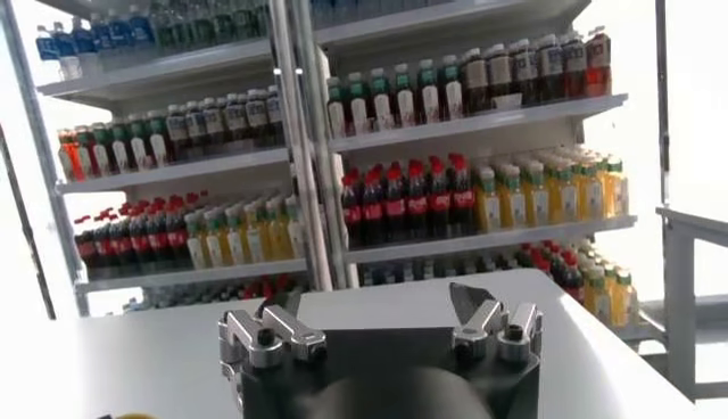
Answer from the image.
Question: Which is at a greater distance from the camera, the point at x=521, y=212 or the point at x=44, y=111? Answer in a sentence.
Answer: Of the point at x=521, y=212 and the point at x=44, y=111, the one sitting further away is the point at x=44, y=111.

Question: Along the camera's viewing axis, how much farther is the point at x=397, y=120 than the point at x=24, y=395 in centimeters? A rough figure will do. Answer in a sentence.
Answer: Along the optical axis, the point at x=397, y=120 is offset behind the point at x=24, y=395 by 69cm.

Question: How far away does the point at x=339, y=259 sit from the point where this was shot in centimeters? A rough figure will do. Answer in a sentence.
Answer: The photo places the point at x=339, y=259 at a depth of 120cm.

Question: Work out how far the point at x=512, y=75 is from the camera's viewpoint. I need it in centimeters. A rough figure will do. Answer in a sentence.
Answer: The point at x=512, y=75 lies at roughly 112cm from the camera.

